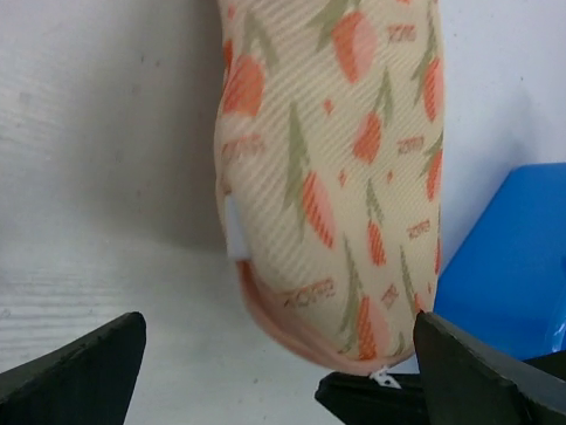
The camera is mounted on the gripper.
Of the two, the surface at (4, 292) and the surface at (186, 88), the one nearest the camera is the surface at (4, 292).
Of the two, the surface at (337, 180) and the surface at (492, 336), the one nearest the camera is the surface at (337, 180).
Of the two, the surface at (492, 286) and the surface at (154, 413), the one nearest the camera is the surface at (154, 413).
